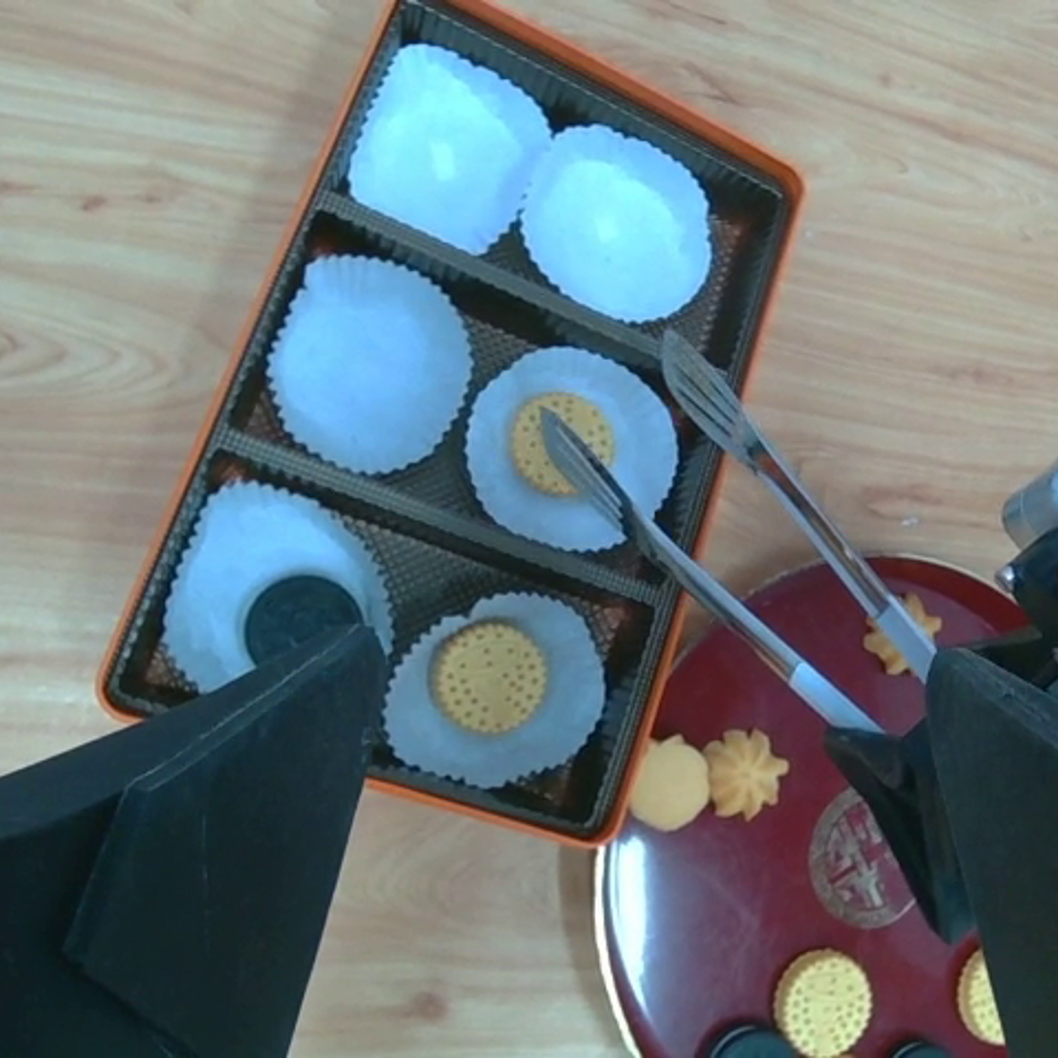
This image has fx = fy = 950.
The dark red plate located at x=730, y=893 is the target; the vertical direction the golden cookie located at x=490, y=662 needs to travel in the image is down.
Measured along the camera's axes, the move that sends the dark red plate located at x=730, y=893 to where the tray located at x=452, y=560 is comes to 12.3 cm left, 15.7 cm up and 3.2 cm back.
If the golden cookie were picked up and set down at the dark red plate located at x=730, y=893, it would have traveled across the image to the right.
